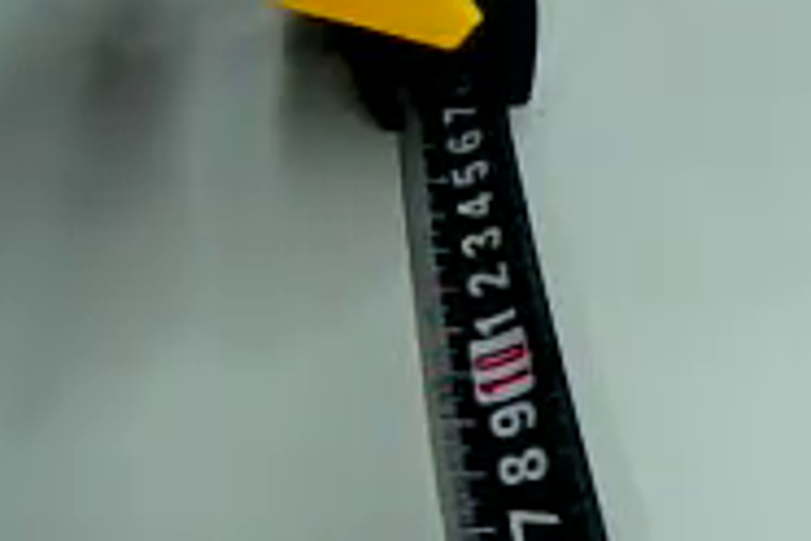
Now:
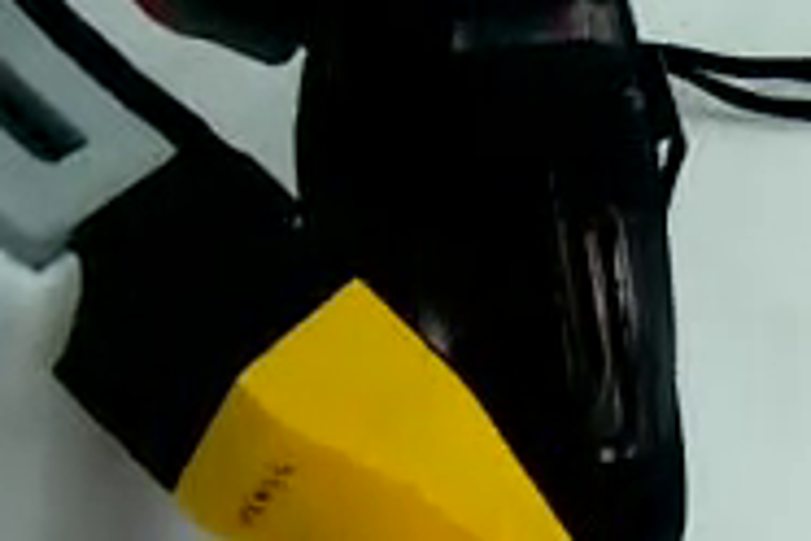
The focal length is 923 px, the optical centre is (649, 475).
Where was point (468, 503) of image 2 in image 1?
out of view
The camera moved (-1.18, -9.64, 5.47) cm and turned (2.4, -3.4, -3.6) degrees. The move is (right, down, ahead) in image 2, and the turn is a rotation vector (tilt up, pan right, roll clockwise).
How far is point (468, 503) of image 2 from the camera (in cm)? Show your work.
In image 1: out of view, so can't triangulate
Estimated depth ≈ 9.3 cm
